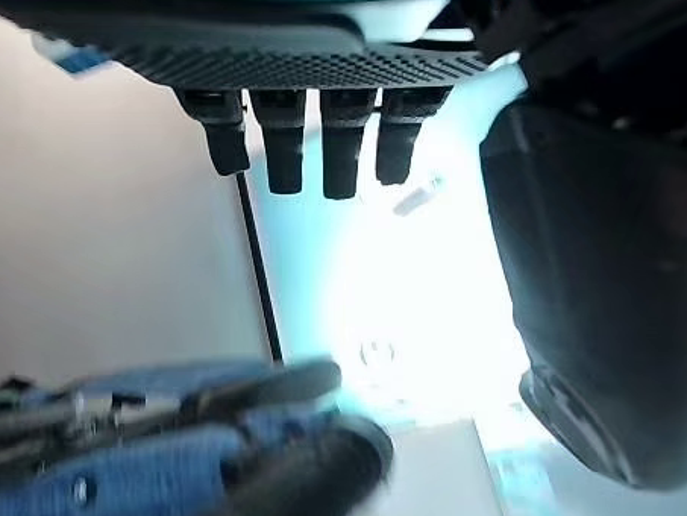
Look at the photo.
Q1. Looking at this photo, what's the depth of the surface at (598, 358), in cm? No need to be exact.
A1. 8 cm

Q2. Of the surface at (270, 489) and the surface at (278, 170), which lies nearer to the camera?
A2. the surface at (270, 489)

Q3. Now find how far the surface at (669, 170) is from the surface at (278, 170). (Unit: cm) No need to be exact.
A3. 12 cm

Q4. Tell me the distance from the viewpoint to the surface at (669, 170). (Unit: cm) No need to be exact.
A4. 6 cm

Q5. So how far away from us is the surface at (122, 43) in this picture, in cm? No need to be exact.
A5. 6 cm

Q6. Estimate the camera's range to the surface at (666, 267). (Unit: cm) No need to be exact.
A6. 6 cm

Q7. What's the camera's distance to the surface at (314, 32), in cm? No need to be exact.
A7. 6 cm

